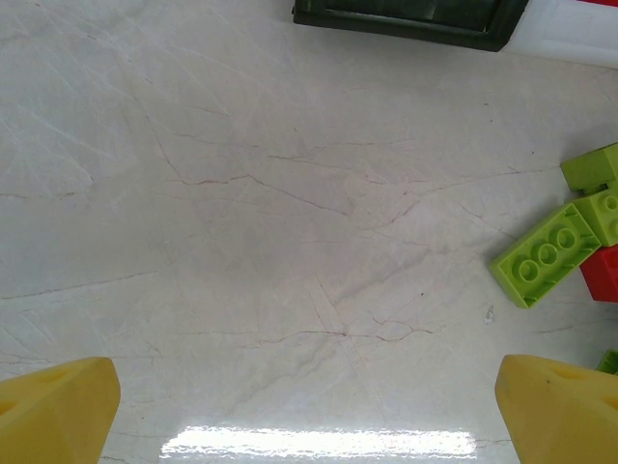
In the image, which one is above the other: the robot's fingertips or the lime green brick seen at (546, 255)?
The lime green brick seen at (546, 255)
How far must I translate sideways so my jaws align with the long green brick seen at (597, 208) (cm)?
right 17.2
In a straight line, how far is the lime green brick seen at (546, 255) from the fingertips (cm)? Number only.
19.6
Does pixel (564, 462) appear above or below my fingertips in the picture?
Below
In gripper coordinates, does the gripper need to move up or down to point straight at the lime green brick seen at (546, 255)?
down
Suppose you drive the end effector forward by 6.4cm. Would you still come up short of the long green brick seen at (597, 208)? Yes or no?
Yes
